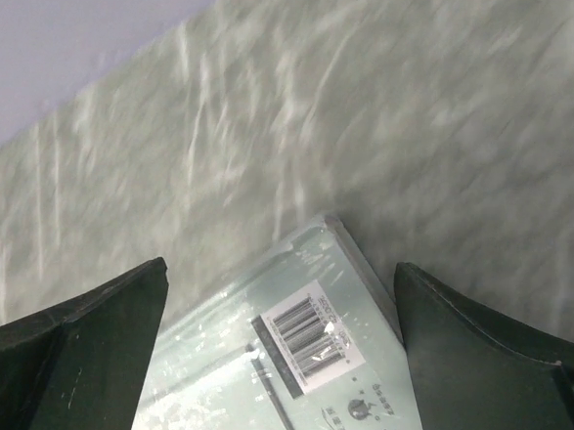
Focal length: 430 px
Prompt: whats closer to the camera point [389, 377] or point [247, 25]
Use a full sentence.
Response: Comparing point [389, 377] with point [247, 25], the nearer to the camera is point [389, 377].

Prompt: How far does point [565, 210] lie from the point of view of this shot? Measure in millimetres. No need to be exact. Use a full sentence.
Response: The depth at point [565, 210] is 128 millimetres.

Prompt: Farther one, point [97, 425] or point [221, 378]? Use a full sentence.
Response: Ranking point [97, 425] and point [221, 378] by depth, the farther comes out as point [221, 378].

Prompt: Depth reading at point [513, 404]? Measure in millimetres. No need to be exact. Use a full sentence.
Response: Point [513, 404] lies at roughly 67 millimetres from the camera.

